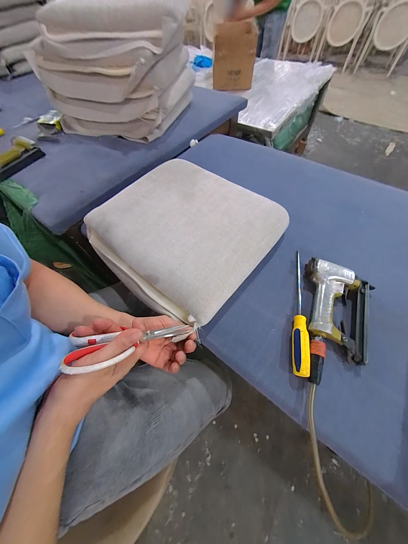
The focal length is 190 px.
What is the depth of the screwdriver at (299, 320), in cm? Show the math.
Opposite edges: (299, 251), (299, 377)
True size parallel to the image plane ≈ 27.2 cm
Apparent size = 377 - 251 = 126 px
Distance from the camera = focal length × true size / apparent size = 190 × 27.2 / 126 = 41.0 cm
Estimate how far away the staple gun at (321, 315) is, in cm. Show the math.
Opposite edges: (312, 258), (318, 384)
True size parallel to the image plane ≈ 25.6 cm
Apparent size = √((318 - 312)² + (384 - 258)²) = 126 px
Distance from the camera = focal length × true size / apparent size = 190 × 25.6 / 126 = 38.6 cm
